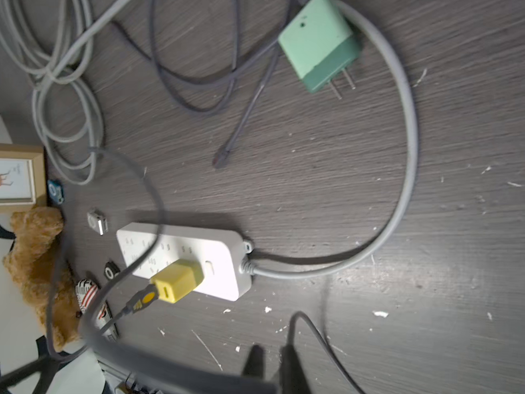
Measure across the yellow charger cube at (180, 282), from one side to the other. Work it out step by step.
Physical size: about 4.1 cm
Opposite edges: (168, 265), (187, 293)
Size in pixels = sqrt((187 - 168)^2 + (293 - 265)^2) = 34 px
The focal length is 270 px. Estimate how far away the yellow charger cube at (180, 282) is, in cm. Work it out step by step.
Depth = focal length * physical size / size in pixels = 270 * 4.1 / 34 = 32.6 cm
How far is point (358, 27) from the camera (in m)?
0.192
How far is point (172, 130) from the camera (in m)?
0.321
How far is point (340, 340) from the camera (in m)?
0.291
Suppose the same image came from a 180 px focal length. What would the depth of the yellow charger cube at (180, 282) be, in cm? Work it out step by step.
Depth = focal length * physical size / size in pixels = 180 * 4.1 / 34 = 21.7 cm
